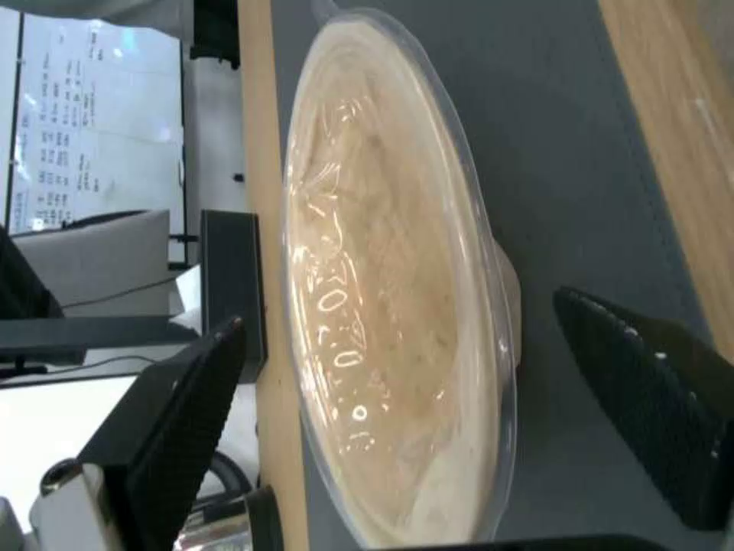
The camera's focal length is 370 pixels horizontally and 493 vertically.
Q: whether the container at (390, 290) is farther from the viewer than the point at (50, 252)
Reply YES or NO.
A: NO
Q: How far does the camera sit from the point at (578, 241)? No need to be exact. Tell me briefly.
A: I'd estimate 14 cm.
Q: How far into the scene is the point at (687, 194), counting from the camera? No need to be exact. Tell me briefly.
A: Approximately 11 cm.
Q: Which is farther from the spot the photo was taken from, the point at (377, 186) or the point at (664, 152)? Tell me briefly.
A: The point at (377, 186), by depth.
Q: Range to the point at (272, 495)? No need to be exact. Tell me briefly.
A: 55 cm, roughly.
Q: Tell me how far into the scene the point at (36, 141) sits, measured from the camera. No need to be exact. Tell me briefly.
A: Depth: 243 cm.
